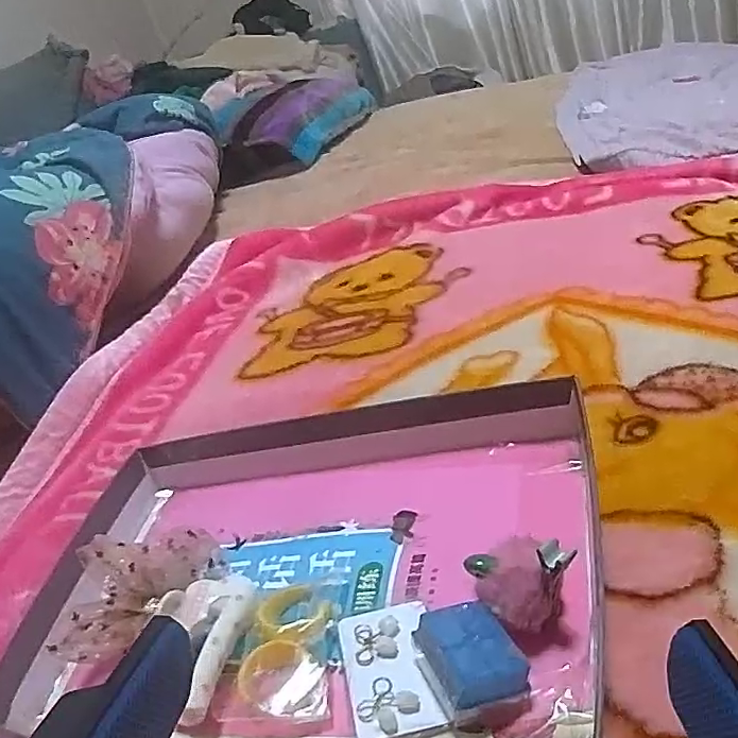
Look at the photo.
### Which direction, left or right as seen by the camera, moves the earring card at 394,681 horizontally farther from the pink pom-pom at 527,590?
Left

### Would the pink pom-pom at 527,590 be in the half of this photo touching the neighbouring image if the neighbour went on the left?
No

